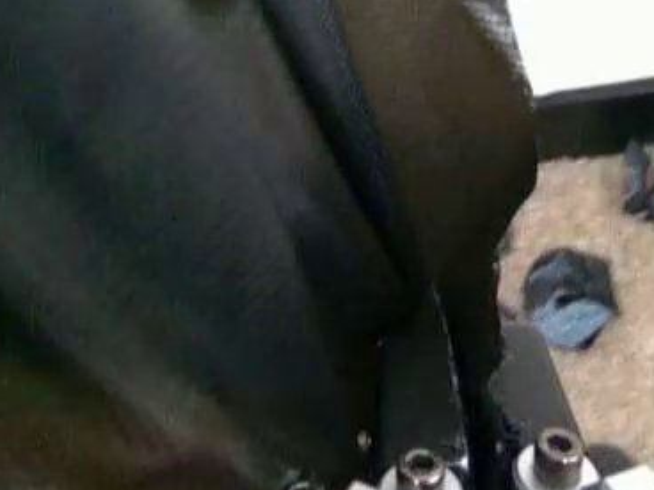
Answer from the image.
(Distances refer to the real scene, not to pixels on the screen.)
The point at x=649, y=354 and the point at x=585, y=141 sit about 144 mm from each other.
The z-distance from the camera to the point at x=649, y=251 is 409 mm.
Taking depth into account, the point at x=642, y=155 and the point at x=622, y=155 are 28 mm apart.
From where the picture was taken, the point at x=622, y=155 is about 454 mm away.
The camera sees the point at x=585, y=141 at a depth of 454 mm.
